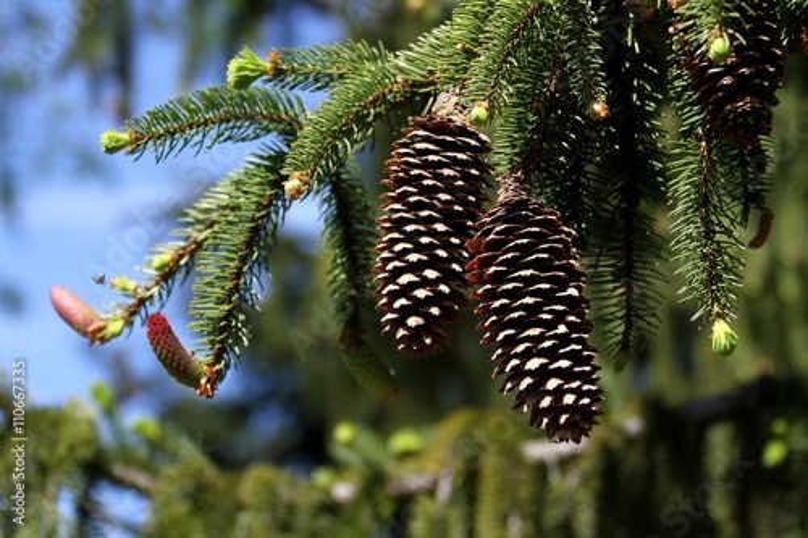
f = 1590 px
**How wide do my fingers need to spread to hold the spruce cone at (535, 311)?
1) 47 mm
2) 90 mm**
1) 47 mm

**Which is of larger size, the red immature cone at (175, 356) or the spruce cone at (535, 311)?
1) the red immature cone
2) the spruce cone**
2) the spruce cone

**I want to know how far the spruce cone at (535, 311) is from the camera.
1) 679 mm
2) 1198 mm**
1) 679 mm

**How far from the camera would you say the red immature cone at (175, 356) is?
1) 343 mm
2) 714 mm
3) 1487 mm**
2) 714 mm

